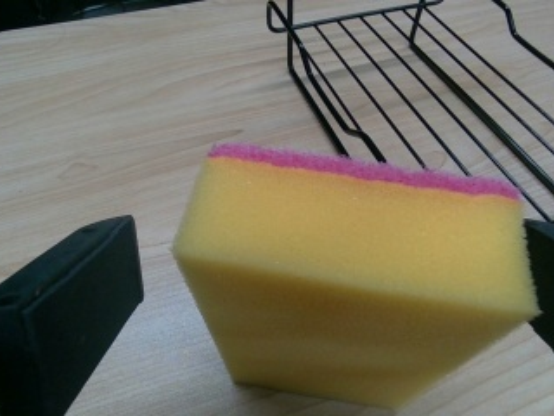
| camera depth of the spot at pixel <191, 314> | 0.176 metres. |
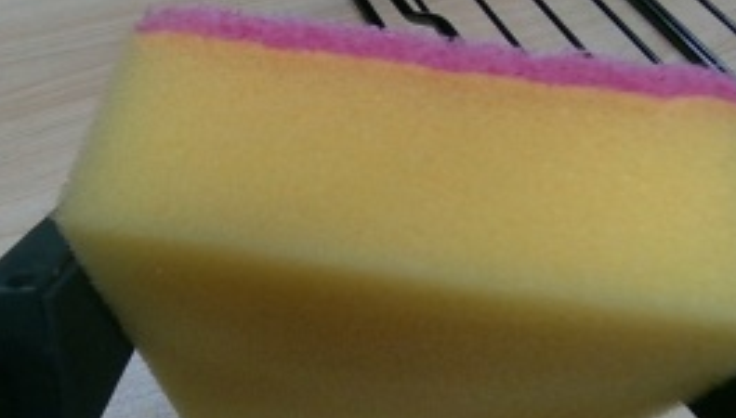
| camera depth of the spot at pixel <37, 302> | 0.063 metres. |
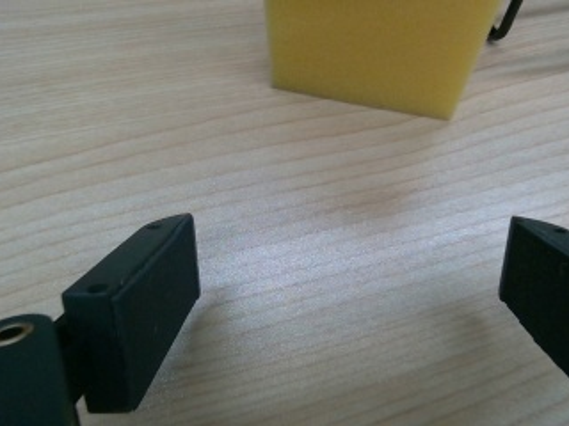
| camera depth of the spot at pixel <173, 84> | 0.152 metres. |
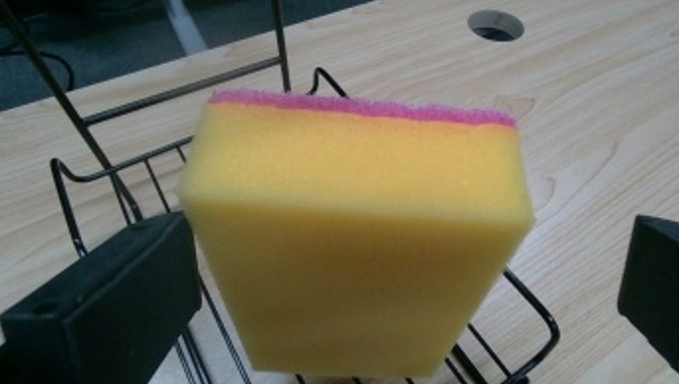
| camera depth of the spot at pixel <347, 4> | 1.699 metres. |
